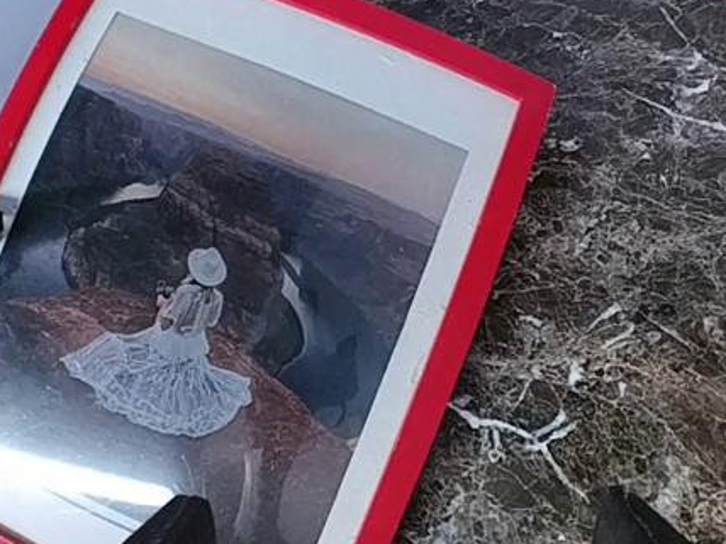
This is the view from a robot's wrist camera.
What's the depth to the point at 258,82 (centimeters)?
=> Approx. 34.0cm.
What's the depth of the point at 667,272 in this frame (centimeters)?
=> Approx. 32.5cm.
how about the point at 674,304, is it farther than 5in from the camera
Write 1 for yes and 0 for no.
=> 1
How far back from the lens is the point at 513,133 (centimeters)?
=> Approx. 34.7cm.
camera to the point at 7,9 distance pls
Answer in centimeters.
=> Approx. 64.1cm.
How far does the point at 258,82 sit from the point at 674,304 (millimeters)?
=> Approx. 288mm.
